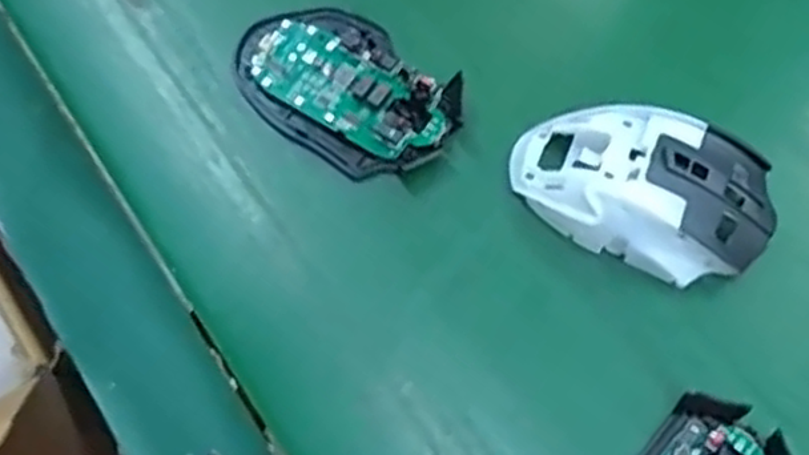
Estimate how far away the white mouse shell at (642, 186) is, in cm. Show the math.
Opposite edges: (520, 135), (771, 240)
Real size ≈ 12.2 cm
Apparent size = √((771 - 520)² + (240 - 135)²) = 272 px
Focal length ≈ 860 px
Distance from the camera = focal length × real size / apparent size = 860 × 12.2 / 272 = 38.6 cm
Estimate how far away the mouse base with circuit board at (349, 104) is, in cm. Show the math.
Opposite edges: (245, 32), (444, 149)
Real size ≈ 11.1 cm
Apparent size = √((444 - 245)² + (149 - 32)²) = 231 px
Distance from the camera = focal length × real size / apparent size = 860 × 11.1 / 231 = 41.3 cm
